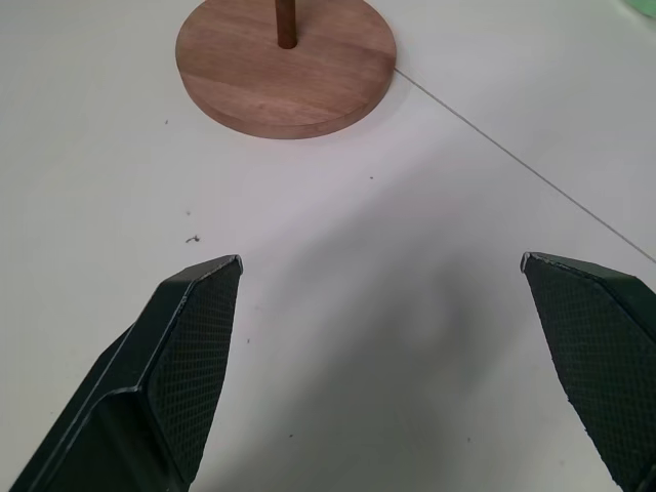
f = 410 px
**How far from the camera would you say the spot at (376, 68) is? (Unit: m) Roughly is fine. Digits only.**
0.24

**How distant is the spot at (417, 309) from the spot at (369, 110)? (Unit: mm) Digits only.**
118

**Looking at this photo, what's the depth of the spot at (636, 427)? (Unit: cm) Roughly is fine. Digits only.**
7

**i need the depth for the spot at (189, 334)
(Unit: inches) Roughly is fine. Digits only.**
3

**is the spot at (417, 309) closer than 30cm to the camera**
Yes.

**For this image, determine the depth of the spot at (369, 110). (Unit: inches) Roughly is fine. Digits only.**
9

